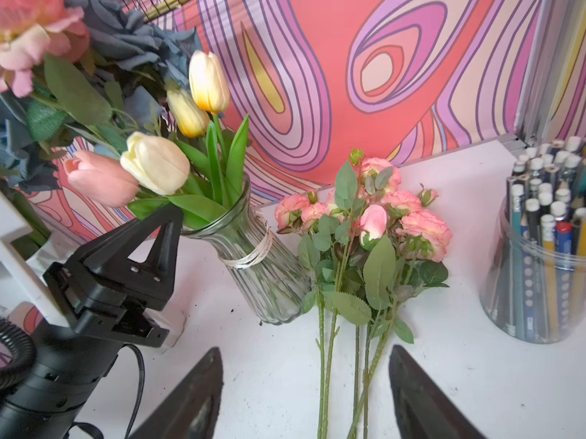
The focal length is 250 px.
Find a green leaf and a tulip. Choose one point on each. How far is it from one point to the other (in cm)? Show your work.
Green leaf: at (81, 101), depth ≈ 18.1 cm
Tulip: at (155, 160), depth ≈ 17.9 cm
Difference across the image ≈ 6.9 cm
Depth difference = 18.1 − 17.9 = 0.2 cm
Straight-line distance = √(difference across the image² + depth difference²) = √(6.9² + 0.2²) = 6.9 cm
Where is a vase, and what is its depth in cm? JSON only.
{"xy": [272, 282], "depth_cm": 33.9}
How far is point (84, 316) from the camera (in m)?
0.170
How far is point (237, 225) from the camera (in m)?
0.278
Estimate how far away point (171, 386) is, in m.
0.388
